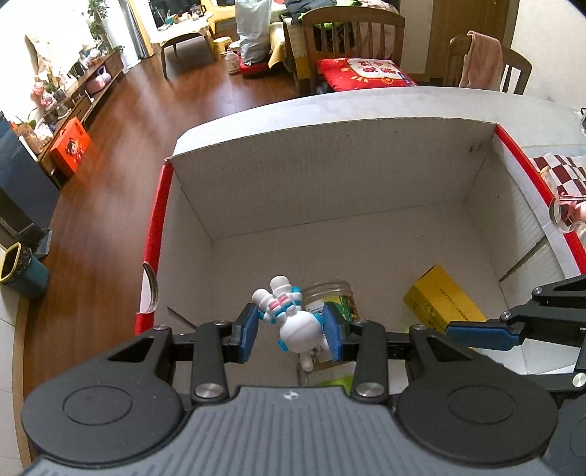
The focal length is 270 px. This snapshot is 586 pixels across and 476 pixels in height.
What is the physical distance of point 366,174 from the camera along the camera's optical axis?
21.1 centimetres

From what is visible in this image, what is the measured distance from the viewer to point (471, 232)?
229 millimetres

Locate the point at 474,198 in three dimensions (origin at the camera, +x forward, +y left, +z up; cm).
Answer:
(22.6, -18.4, 4.6)

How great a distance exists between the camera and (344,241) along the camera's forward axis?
24.0 cm

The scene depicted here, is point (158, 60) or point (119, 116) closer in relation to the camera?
point (119, 116)

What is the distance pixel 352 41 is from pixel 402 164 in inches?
62.62

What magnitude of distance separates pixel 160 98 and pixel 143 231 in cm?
158.0

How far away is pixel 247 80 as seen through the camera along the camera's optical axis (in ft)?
6.44

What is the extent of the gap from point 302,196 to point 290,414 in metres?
0.19

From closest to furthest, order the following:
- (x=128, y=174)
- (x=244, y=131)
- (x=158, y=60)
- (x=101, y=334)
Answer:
(x=244, y=131) → (x=101, y=334) → (x=128, y=174) → (x=158, y=60)

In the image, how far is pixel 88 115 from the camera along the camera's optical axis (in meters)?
2.06

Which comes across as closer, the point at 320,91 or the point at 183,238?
the point at 183,238

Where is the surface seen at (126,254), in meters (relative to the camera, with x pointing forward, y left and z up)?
(1.162, 0.787, -0.049)

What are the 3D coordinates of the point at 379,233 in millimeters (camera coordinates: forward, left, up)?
(241, -82, 11)

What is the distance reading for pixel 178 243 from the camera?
0.17m

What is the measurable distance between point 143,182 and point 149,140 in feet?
1.53

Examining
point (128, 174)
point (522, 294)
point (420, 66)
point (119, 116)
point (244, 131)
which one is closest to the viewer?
point (522, 294)

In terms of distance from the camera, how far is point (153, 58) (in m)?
2.93

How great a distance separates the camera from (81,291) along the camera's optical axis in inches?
42.21

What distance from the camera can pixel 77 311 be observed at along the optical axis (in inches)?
39.99

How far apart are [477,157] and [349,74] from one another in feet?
2.59

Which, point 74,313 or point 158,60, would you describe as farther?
point 158,60

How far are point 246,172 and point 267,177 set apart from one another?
0.056 ft
